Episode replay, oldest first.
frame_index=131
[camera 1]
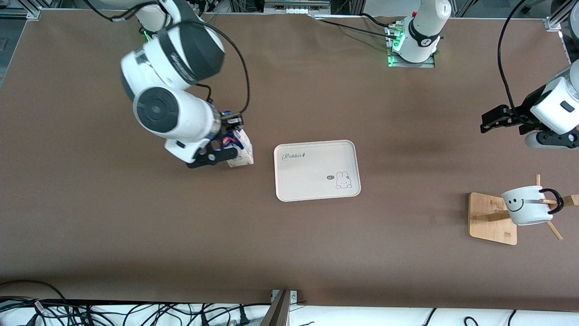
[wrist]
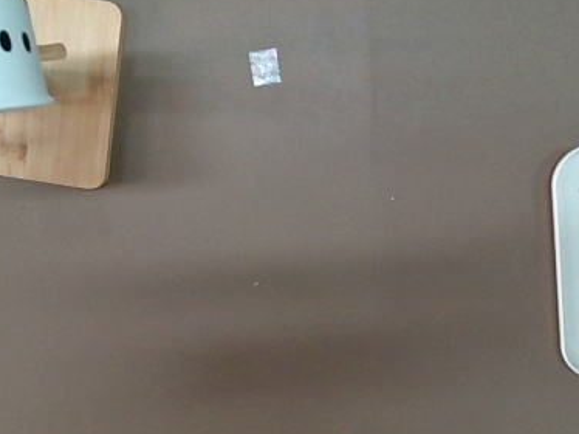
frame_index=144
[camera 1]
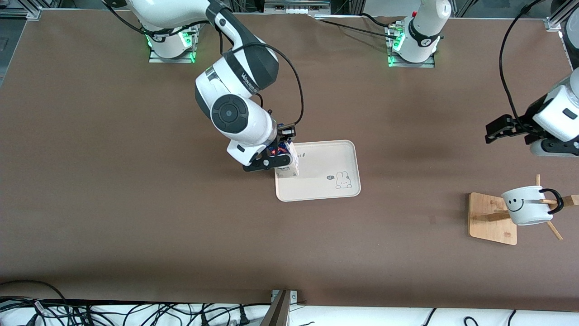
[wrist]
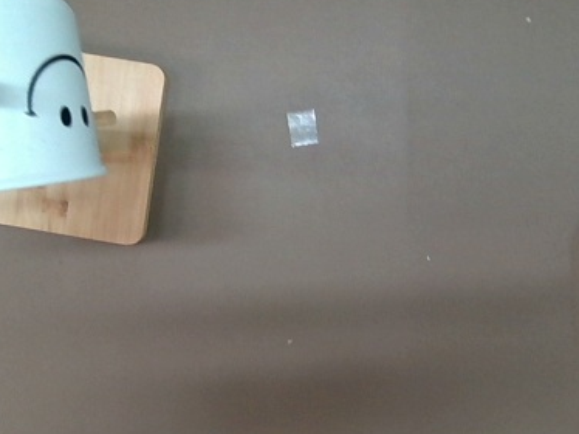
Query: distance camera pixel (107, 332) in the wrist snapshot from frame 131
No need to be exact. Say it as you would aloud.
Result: Fifty-six centimetres.
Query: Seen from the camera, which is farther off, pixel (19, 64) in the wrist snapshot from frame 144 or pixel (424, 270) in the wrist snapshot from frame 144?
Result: Pixel (424, 270) in the wrist snapshot from frame 144.
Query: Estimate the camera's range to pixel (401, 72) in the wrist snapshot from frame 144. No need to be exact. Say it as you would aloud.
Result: Fifty-three centimetres.
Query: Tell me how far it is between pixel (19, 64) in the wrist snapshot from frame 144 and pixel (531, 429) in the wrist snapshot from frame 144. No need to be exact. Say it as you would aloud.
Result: Fifty-one centimetres.
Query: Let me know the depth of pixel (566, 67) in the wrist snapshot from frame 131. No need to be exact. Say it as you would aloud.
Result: Fifty-four centimetres.
